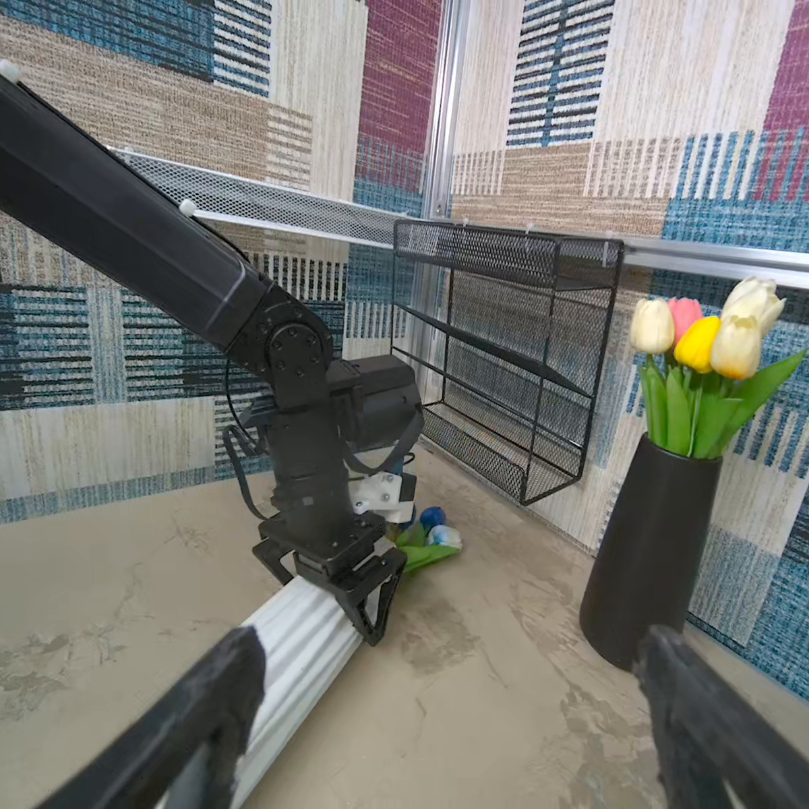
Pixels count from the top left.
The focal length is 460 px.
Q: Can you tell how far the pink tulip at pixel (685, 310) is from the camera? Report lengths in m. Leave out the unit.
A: 0.393
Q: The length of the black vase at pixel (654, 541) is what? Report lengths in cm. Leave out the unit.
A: 21.0
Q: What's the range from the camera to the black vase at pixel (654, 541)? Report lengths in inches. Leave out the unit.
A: 16.5
